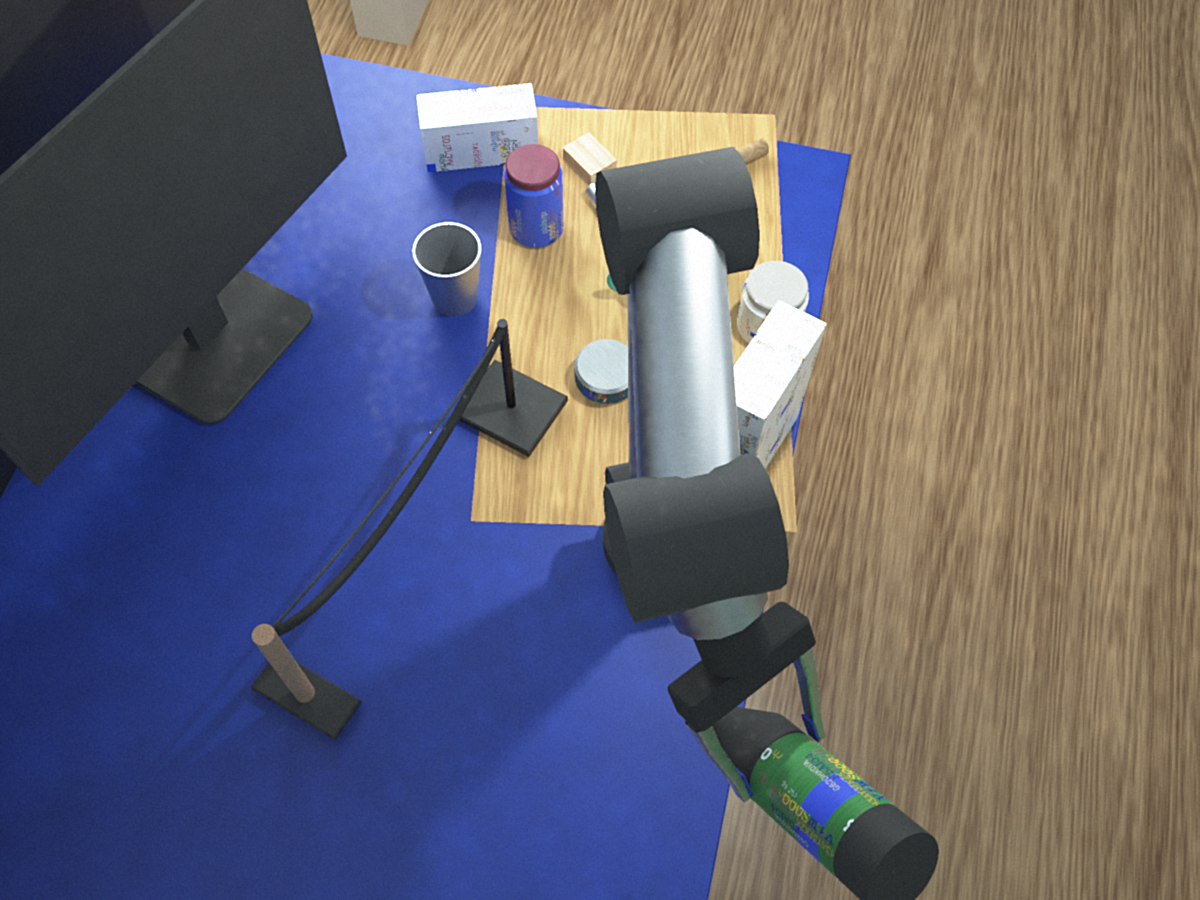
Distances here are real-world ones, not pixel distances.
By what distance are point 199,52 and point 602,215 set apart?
568mm

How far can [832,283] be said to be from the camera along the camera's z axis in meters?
2.465

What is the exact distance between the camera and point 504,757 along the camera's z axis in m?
1.337

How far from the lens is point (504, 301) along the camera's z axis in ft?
5.366

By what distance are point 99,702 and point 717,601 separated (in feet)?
2.747

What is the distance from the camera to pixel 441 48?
2.778 m

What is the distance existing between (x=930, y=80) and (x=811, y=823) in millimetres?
2206

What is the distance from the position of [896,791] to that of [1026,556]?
1.693 ft

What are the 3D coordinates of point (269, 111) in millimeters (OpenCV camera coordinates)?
(-405, -415, 1448)

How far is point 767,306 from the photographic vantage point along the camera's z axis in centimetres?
152.0

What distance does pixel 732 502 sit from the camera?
85.9 cm

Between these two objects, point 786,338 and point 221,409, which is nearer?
point 786,338

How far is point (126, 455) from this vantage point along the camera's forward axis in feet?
4.973

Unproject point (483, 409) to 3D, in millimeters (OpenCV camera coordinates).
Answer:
(-152, -53, 1536)

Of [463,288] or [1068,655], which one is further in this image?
[1068,655]

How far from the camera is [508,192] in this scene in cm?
159.8

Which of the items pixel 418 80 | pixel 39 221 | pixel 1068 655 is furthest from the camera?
pixel 1068 655
